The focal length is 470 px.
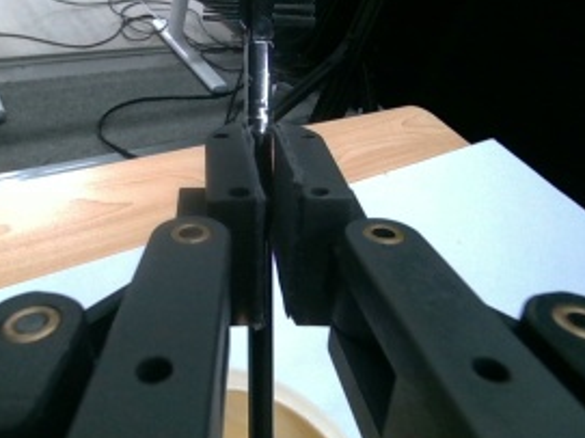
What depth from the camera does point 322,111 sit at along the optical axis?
1586mm

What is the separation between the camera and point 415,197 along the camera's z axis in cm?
43.1

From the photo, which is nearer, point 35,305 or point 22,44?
point 35,305

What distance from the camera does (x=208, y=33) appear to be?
6.412 feet

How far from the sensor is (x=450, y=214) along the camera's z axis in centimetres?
42.8

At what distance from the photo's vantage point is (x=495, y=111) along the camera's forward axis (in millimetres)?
1262

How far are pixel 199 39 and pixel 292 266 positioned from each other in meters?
1.99

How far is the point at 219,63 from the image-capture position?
180.4 centimetres

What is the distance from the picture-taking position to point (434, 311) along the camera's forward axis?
0.214 ft

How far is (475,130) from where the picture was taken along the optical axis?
131.6cm

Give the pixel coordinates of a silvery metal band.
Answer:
(260, 70)

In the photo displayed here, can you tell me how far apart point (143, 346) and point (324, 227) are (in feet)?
0.14

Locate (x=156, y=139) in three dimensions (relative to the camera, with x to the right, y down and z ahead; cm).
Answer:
(-41.1, -24.1, 137.2)

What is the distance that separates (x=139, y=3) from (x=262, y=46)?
214.5cm

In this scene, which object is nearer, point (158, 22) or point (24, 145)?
point (24, 145)

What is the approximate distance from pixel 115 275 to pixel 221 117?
4.457ft

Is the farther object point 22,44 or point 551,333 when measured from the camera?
point 22,44

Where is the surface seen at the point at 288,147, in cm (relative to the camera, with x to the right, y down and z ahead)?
(-0.1, -1.6, 10.5)
